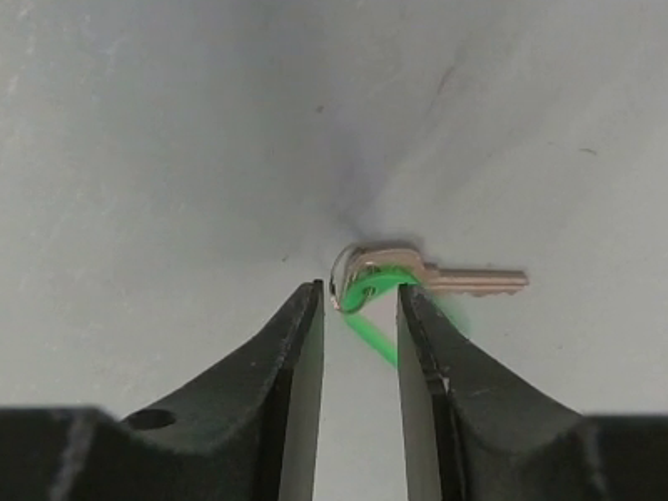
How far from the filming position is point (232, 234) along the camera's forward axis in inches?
6.26

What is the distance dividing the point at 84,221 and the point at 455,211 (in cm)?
8.9

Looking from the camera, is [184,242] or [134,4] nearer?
[134,4]

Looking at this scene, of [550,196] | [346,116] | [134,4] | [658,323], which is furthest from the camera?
[658,323]

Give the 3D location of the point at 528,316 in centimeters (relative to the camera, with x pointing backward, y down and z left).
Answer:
(-19.3, 2.0, -5.8)

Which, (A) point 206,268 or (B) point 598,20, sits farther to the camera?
(A) point 206,268

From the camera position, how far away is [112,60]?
0.130 meters

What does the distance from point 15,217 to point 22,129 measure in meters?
0.022

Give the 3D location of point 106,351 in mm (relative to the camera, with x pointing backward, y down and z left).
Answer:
(-174, 26, 59)

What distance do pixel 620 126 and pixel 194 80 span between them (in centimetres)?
10.4

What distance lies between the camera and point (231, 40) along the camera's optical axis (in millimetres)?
132

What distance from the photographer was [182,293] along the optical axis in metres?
0.167

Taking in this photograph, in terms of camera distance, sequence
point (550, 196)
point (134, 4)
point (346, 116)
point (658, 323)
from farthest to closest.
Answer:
point (658, 323) → point (550, 196) → point (346, 116) → point (134, 4)

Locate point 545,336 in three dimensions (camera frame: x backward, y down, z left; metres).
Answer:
(-0.200, 0.026, -0.065)

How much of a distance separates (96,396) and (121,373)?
0.037ft

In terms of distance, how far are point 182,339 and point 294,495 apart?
9.5cm

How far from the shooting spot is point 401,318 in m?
0.131

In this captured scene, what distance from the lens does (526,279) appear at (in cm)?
18.4

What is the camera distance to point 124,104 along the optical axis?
136mm

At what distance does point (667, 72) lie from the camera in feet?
0.501

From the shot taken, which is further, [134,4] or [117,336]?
[117,336]

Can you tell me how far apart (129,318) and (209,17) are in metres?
0.080

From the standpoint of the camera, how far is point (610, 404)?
227 mm
